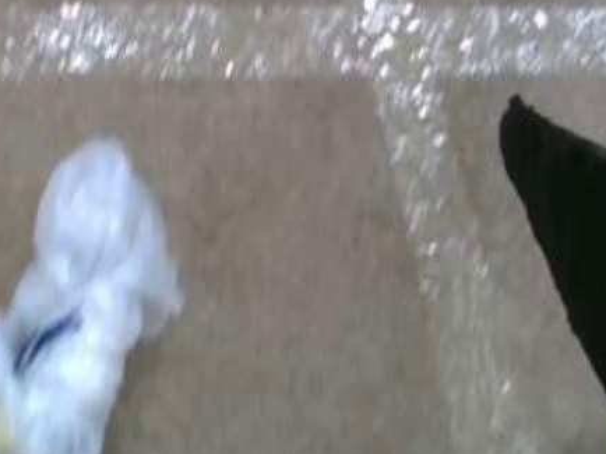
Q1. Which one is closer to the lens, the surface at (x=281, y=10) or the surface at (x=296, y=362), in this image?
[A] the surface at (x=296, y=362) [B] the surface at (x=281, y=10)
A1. [A]

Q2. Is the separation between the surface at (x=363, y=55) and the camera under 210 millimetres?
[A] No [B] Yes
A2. [A]

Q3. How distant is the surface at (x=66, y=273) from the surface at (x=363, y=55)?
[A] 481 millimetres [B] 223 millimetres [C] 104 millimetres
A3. [B]

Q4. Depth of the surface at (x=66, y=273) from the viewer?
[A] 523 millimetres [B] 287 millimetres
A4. [B]

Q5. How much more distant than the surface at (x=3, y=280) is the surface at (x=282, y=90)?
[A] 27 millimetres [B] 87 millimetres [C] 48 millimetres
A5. [B]

